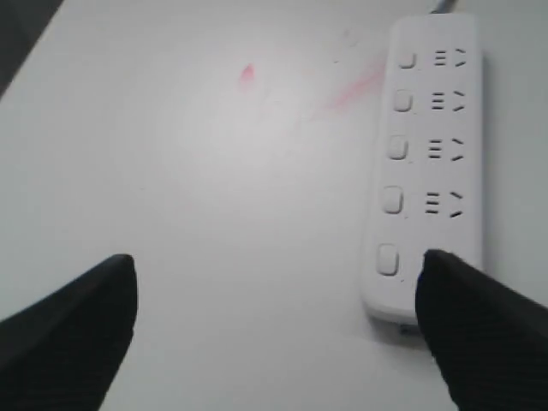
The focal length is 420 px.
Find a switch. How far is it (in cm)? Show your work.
Pixel: (387, 253)
Edges: (387, 244), (387, 275)
Size in pixels = 275 - 244 = 31 px
Actual size ≈ 1.9 cm
Depth = focal length × actual size / size in pixels = 420 × 1.9 / 31 = 25.7 cm
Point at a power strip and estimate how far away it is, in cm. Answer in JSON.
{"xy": [426, 203], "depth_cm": 26.6}
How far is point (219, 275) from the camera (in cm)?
31.1
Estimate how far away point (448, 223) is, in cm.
25.8
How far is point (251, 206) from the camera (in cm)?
33.2
